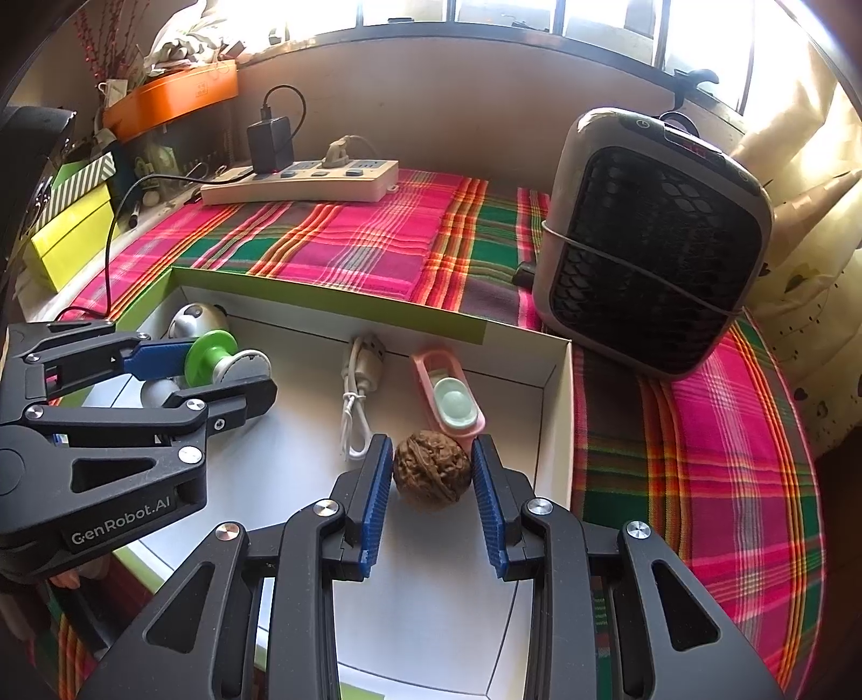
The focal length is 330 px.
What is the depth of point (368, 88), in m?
0.347
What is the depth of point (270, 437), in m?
0.134
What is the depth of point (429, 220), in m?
0.275
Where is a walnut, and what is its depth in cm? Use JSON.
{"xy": [432, 467], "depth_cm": 10.6}
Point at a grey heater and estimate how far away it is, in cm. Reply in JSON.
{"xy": [657, 234], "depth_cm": 11.2}
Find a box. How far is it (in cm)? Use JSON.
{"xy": [432, 618], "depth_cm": 9.1}
